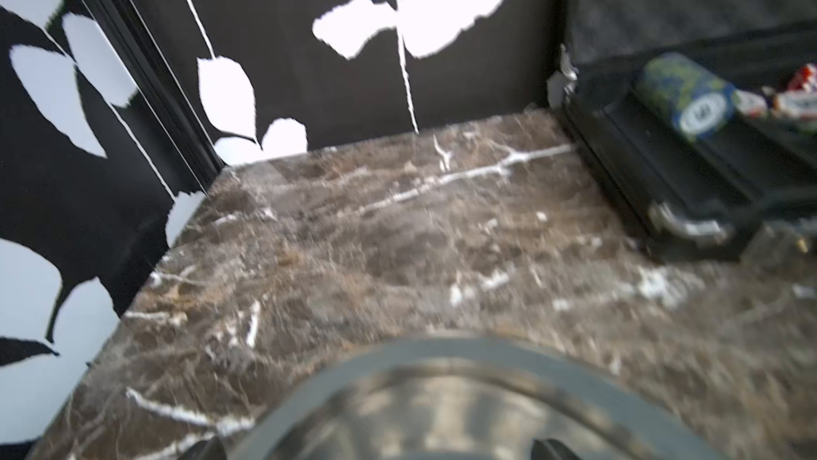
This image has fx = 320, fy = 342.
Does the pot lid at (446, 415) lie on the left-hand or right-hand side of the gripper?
right

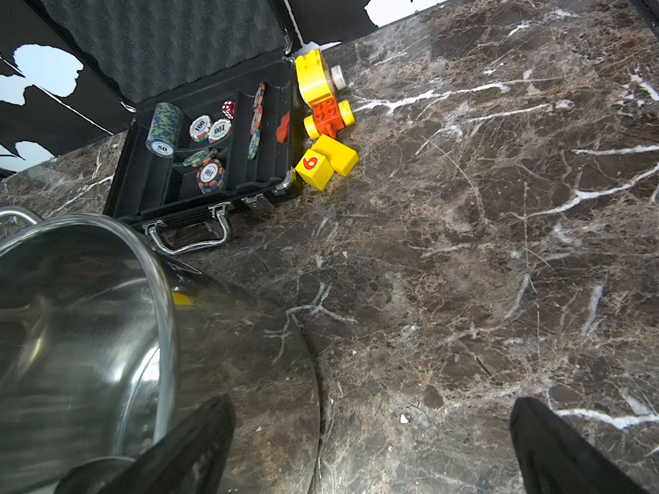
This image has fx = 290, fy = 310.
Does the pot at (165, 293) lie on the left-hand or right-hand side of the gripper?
left

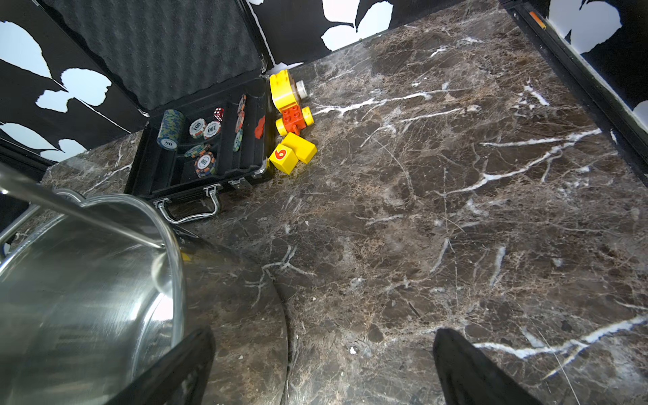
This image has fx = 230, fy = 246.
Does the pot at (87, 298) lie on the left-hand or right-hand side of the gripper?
left

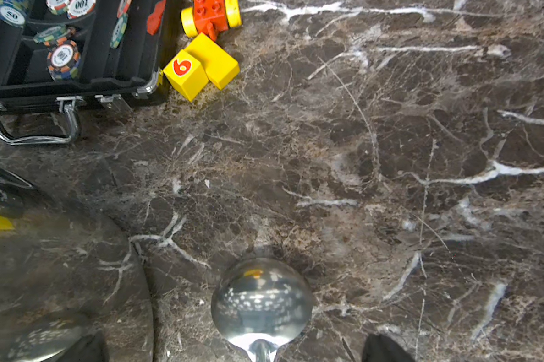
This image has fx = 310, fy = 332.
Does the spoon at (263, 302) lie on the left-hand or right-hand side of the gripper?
right

